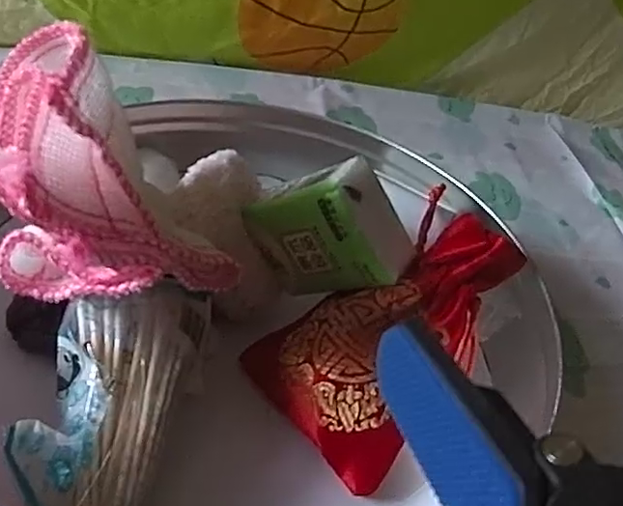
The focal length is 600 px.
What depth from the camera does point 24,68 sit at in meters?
0.172

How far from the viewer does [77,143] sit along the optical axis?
0.532 feet

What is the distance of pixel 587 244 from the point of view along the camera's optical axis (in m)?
0.409

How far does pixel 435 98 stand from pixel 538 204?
0.562 ft

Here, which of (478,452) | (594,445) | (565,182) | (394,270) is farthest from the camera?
(565,182)

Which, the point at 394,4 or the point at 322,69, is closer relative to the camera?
the point at 394,4

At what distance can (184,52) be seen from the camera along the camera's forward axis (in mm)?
498

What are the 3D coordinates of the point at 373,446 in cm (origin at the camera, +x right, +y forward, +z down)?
(2.7, 22.0, 7.4)

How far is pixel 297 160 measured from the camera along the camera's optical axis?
13.50 inches

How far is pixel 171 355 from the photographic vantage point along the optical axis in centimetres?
21.0

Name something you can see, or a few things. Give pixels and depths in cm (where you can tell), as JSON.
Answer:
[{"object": "pink crocheted cloth", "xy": [68, 172], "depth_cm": 16.1}, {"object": "red drawstring pouch", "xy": [370, 354]}, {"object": "green tissue pack", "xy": [312, 236], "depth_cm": 24.2}, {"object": "round metal cookie tin", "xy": [515, 306], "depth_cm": 25.0}, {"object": "striped bag", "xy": [129, 387], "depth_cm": 19.4}]

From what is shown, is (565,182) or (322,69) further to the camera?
(322,69)

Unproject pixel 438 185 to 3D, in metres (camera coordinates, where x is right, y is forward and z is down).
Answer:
(0.066, 0.300, -0.032)

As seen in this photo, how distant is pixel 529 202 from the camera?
1.439ft

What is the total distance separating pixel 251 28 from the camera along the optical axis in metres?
0.484

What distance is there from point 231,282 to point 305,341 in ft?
0.137

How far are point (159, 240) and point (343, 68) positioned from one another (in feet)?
1.278

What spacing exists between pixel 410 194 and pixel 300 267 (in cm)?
8.1
